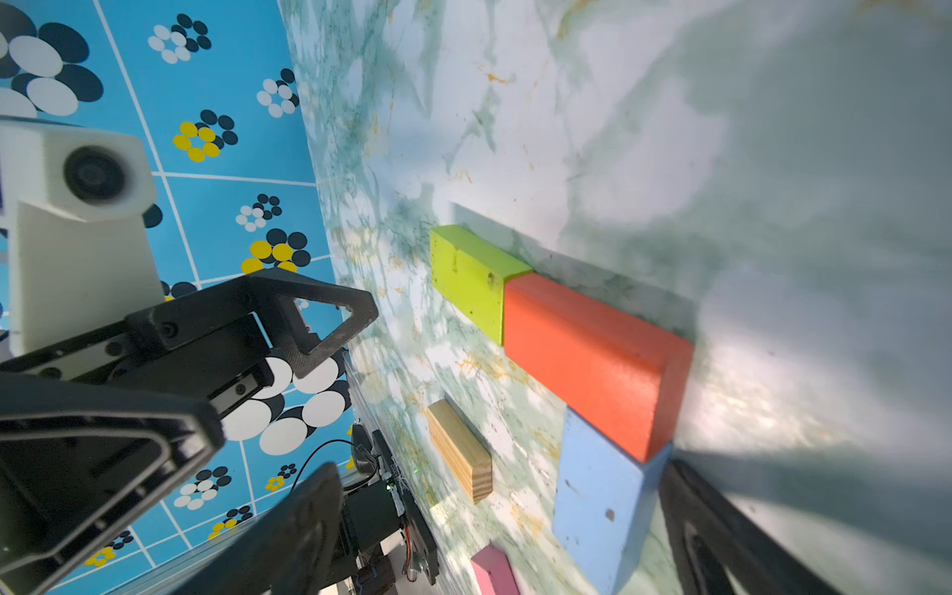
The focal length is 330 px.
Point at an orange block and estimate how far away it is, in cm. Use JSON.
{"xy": [613, 364], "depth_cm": 8.3}
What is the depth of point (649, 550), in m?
0.106
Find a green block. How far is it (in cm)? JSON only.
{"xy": [474, 269], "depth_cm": 12.8}
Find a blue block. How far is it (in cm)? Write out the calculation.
Location: (606, 490)
Opposite edges: (556, 493), (650, 521)
Size in the image = sqrt((650 - 556)^2 + (521 - 493)^2) = 98 px
True size ≈ 2.9 cm
Distance = focal length * true size / size in the image = 330 * 2.9 / 98 = 9.8 cm
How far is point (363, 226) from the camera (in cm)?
30.5
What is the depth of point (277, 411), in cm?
62.1
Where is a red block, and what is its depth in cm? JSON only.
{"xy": [491, 565], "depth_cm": 19.9}
